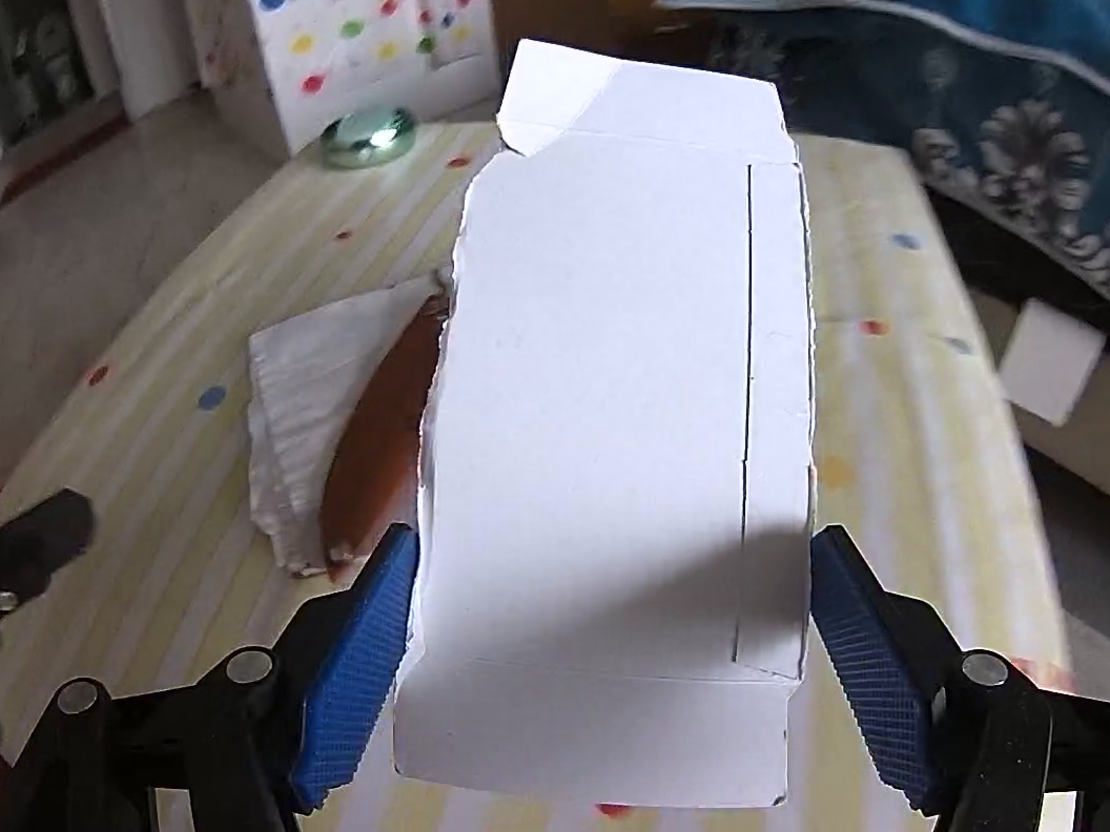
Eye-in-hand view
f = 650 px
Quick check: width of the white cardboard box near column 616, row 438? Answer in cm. 6.9 centimeters
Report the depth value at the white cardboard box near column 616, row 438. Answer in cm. 11.2 centimeters
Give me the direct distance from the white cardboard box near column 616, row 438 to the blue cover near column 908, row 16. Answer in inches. 15.9 inches
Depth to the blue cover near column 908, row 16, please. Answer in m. 0.359 meters
